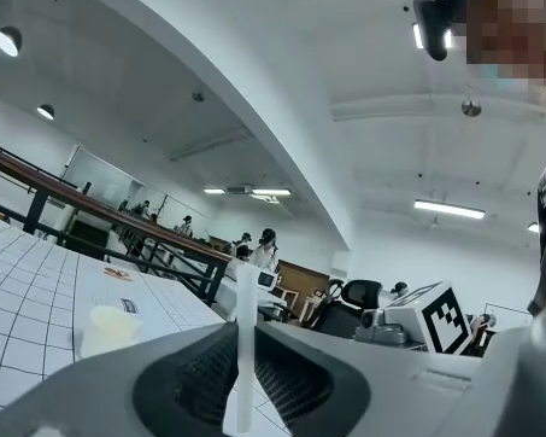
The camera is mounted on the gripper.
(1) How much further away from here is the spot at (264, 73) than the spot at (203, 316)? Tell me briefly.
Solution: 2.6 feet more distance.
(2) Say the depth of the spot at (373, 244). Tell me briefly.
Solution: 13.0 feet.
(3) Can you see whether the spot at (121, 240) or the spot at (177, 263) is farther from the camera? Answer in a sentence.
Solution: I'd go with the spot at (121, 240).
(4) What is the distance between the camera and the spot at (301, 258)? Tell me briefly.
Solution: About 15.3 feet.
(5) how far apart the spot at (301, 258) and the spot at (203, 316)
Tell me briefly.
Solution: Best guess: 13.9 feet.
